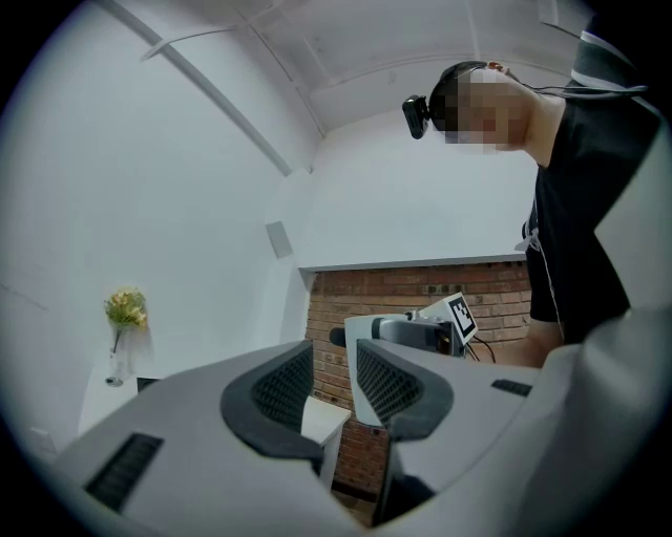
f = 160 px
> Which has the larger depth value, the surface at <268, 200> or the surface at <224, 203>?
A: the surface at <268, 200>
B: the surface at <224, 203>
A
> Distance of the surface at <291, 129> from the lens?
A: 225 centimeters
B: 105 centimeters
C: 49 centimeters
B
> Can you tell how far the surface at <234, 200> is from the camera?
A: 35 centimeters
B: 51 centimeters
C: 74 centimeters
C
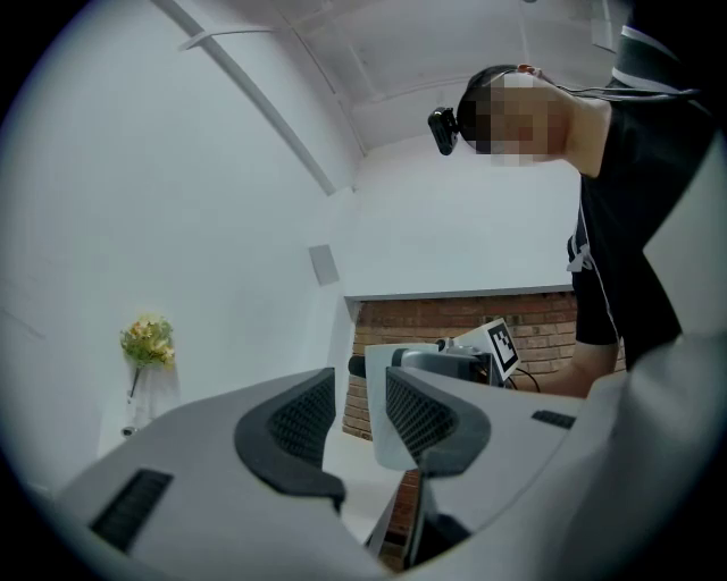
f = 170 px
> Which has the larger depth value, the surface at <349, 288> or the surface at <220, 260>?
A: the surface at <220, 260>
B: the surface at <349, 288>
B
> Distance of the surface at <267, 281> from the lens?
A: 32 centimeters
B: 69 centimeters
B
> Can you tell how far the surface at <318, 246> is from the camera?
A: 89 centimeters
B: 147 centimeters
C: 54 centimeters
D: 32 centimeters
A
